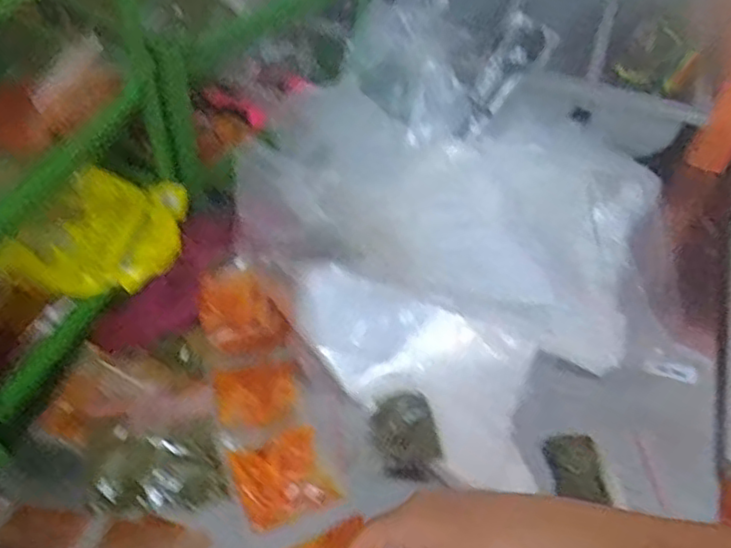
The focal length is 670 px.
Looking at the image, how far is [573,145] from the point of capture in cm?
78.5

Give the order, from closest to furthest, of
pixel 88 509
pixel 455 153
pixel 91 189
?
pixel 88 509
pixel 91 189
pixel 455 153

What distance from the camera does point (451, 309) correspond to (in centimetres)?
57.1

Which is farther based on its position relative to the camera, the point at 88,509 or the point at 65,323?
the point at 65,323

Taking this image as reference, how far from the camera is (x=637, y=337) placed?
0.633 meters

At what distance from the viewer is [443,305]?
1.870 feet

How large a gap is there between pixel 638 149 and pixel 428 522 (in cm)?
54.9

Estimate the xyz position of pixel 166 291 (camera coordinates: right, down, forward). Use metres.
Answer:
(-0.188, 0.016, 0.630)

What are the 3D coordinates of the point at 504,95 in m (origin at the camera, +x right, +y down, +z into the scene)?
(0.160, -0.205, 0.773)

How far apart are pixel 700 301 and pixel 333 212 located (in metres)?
0.391

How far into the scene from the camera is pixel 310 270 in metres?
0.549

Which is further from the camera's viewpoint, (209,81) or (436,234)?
(209,81)

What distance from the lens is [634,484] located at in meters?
0.546

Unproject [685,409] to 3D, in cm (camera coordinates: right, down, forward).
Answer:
(28.3, 12.0, 59.8)

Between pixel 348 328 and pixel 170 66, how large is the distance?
10.50 inches

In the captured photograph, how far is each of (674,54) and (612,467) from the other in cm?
51.8

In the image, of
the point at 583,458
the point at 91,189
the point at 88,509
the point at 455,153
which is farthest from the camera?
the point at 455,153

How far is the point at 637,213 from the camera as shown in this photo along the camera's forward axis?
2.401 ft

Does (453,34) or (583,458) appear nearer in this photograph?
(583,458)

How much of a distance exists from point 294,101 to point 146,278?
0.300 m

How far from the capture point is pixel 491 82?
76.8cm

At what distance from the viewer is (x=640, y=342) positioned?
630 mm

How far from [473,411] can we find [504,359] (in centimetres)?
5.2
